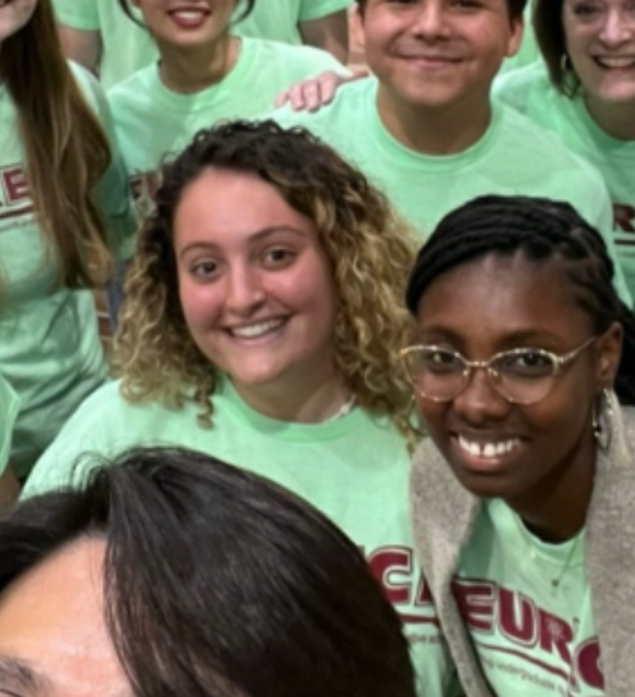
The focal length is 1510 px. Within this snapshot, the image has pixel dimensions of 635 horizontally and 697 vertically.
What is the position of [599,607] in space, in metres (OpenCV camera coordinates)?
(0.32, 0.29, 1.69)

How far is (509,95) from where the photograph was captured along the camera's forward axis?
2.84 meters

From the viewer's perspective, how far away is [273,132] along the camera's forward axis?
2094mm

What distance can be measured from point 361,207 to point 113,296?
1275 mm

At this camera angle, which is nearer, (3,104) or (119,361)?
(119,361)

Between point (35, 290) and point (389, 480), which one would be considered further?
point (35, 290)

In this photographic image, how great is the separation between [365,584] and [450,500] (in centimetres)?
82

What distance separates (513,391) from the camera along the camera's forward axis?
1682 millimetres

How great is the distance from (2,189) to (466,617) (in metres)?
1.17

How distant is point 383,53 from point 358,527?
86 centimetres

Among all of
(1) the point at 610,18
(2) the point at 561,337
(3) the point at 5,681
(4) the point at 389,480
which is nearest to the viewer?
(3) the point at 5,681

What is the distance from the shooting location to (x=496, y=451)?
67.6 inches

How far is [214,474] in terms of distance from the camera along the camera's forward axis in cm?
110

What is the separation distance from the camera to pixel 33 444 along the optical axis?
8.81 feet

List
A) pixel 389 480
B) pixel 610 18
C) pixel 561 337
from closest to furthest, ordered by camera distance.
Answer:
pixel 561 337, pixel 389 480, pixel 610 18

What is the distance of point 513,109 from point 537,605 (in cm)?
116

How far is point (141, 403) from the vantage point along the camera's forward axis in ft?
6.72

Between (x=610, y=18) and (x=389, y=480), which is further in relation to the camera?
(x=610, y=18)

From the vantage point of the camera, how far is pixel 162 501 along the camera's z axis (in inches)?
43.0

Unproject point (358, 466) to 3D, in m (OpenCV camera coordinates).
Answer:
(0.05, 0.16, 2.01)

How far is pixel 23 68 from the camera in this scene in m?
2.67

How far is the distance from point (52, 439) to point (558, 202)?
46.7 inches

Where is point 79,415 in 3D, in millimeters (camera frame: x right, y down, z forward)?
(-327, 92, 2104)
